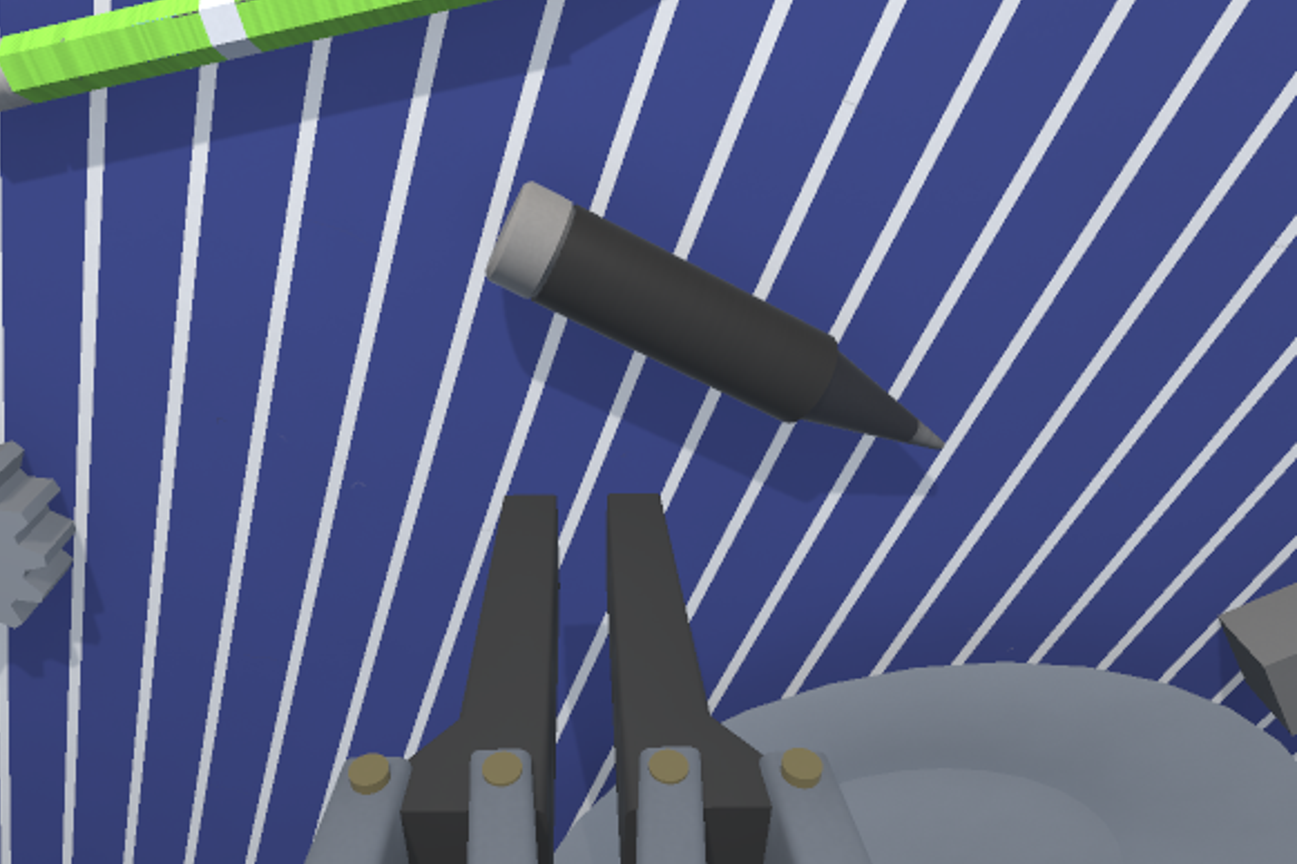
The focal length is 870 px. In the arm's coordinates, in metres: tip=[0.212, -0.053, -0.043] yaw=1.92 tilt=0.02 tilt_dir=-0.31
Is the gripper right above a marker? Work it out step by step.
Marker: at (688, 320)
Where the gripper would land: (583, 456)
Offset right in the picture: about 0.018 m
Offset up in the picture: about 0.038 m
Picture right, in the arm's axes = (cos(yaw), sin(yaw)) = (cos(1.92), sin(1.92)) = (-0.342, 0.940)
Picture up, in the arm's axes = (-sin(yaw), cos(yaw)) = (-0.940, -0.342)
Move = offset right * picture right + offset up * picture up = 0.018 * (-0.342, 0.940) + 0.038 * (-0.940, -0.342) = (-0.042, 0.004) m
Target = tip + move = (0.212, -0.053) + (-0.042, 0.004) = (0.170, -0.049) m
Distance to move = sqrt((-0.042)^2 + 0.004^2) = 0.042 m
Lined up (within 0.02 m)? 0.042 >= 0.02, so no
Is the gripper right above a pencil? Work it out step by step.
Pencil: at (255, 16)
Where the gripper would land: (583, 456)
Offset right in the picture: about -0.049 m
Offset up in the picture: about 0.084 m
Picture right, in the arm's axes = (cos(yaw), sin(yaw)) = (cos(1.92), sin(1.92)) = (-0.342, 0.940)
Picture up, in the arm's axes = (-sin(yaw), cos(yaw)) = (-0.940, -0.342)
Move = offset right * picture right + offset up * picture up = -0.049 * (-0.342, 0.940) + 0.084 * (-0.940, -0.342) = (-0.062, -0.075) m
Target = tip + move = (0.212, -0.053) + (-0.062, -0.075) = (0.150, -0.128) m
Distance to move = sqrt((-0.062)^2 + (-0.075)^2) = 0.097 m
Lined up (within 0.02 m)? 0.097 >= 0.02, so no
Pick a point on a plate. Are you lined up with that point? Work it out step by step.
Plate: at (1010, 842)
Where the gripper would land: (583, 456)
Offset right in the picture: about 0.119 m
Offset up in the picture: about -0.125 m
Picture right, in the arm's axes = (cos(yaw), sin(yaw)) = (cos(1.92), sin(1.92)) = (-0.342, 0.940)
Picture up, in the arm's axes = (-sin(yaw), cos(yaw)) = (-0.940, -0.342)
Move = offset right * picture right + offset up * picture up = 0.119 * (-0.342, 0.940) + (-0.125) * (-0.940, -0.342) = (0.077, 0.155) m
Target = tip + move = (0.212, -0.053) + (0.077, 0.155) = (0.289, 0.102) m
Distance to move = sqrt(0.077^2 + 0.155^2) = 0.173 m
Lined up (within 0.02 m)? 0.173 >= 0.02, so no
